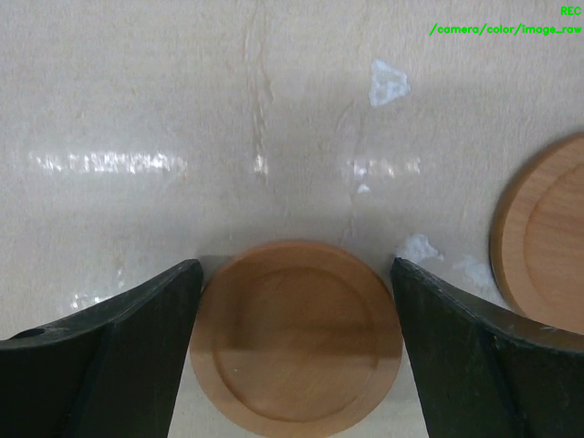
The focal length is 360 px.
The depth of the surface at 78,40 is 5.5 inches.
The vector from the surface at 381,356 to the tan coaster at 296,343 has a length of 1.4 inches.
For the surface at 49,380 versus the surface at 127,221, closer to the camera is the surface at 49,380.
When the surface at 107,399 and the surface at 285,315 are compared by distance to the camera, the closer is the surface at 107,399.
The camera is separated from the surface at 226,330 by 6.0 inches.
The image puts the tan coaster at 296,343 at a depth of 6.0 inches.
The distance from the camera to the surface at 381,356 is 5.9 inches.
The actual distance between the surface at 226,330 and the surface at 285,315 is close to 1.0 inches.
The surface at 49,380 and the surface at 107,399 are 0.8 inches apart.
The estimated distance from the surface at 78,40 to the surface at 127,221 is 2.9 inches.
